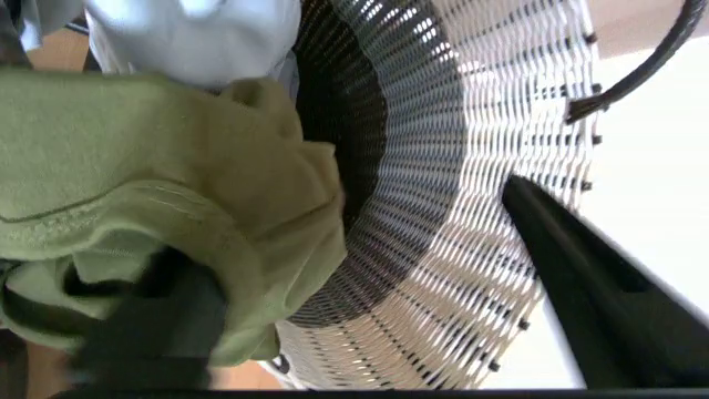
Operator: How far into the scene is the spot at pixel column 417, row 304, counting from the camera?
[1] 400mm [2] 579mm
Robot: [1] 400mm
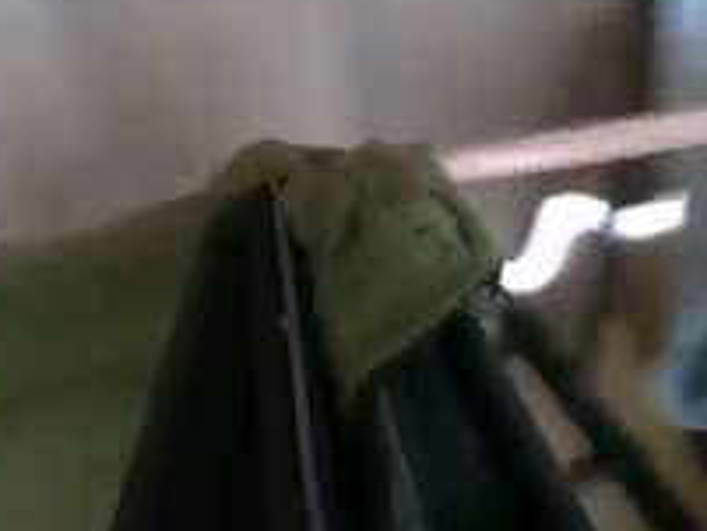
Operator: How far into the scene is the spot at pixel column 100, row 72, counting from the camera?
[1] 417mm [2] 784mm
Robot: [2] 784mm
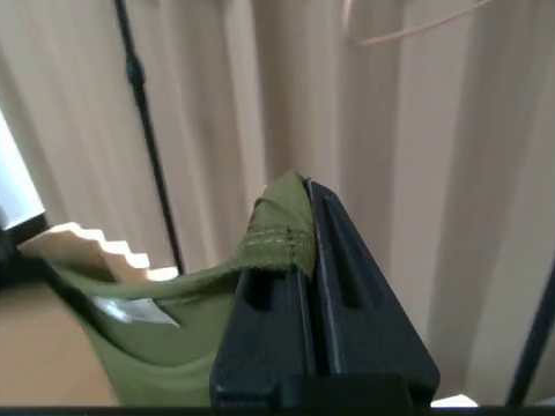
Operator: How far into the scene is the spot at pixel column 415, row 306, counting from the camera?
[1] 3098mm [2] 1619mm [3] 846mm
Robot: [3] 846mm
